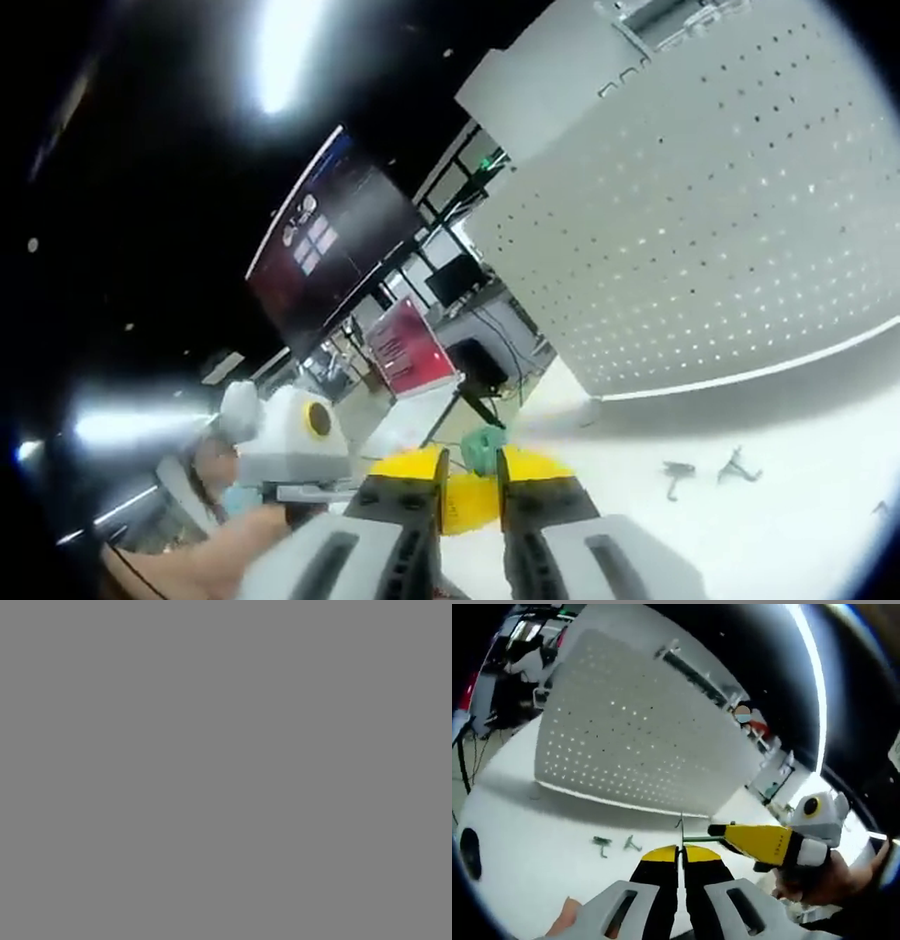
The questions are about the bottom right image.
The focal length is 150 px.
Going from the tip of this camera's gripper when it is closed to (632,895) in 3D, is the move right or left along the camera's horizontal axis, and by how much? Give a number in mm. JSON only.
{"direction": "left", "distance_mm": 19}

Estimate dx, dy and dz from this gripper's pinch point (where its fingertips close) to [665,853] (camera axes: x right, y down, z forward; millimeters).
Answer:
(-6, 2, -34)

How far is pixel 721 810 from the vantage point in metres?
0.81

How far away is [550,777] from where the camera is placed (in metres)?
0.27

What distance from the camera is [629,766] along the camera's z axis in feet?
1.14

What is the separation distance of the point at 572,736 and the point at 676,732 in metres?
0.23

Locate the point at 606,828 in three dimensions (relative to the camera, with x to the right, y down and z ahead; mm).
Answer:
(-174, 130, 319)

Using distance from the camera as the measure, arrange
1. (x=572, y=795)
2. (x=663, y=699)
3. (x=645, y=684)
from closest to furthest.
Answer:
(x=645, y=684), (x=663, y=699), (x=572, y=795)

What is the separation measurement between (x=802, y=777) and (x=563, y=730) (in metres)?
5.75

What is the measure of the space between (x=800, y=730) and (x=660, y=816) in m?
4.37

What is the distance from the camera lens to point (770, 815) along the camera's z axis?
1625 millimetres

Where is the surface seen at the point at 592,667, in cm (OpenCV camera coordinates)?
(-15.6, -19.6, 18.3)

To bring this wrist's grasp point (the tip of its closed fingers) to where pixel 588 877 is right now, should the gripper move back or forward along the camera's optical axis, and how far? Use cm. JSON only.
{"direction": "forward", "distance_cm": 6.9}

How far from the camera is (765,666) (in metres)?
1.87

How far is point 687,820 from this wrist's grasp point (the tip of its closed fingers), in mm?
449

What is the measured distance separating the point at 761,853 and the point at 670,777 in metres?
0.36

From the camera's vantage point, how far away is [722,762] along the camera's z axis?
1.530 feet

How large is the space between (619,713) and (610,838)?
0.919ft

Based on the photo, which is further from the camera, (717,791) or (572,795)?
(717,791)

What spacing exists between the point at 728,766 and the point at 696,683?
2.68 metres

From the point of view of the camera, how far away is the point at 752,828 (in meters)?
0.08

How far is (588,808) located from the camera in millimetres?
328

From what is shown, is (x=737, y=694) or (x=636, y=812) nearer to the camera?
(x=636, y=812)

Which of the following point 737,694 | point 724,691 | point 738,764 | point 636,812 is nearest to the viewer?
point 636,812

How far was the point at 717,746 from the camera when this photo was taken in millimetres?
415

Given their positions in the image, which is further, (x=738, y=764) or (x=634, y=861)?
(x=738, y=764)

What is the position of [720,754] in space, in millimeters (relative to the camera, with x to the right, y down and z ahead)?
(129, -63, 442)
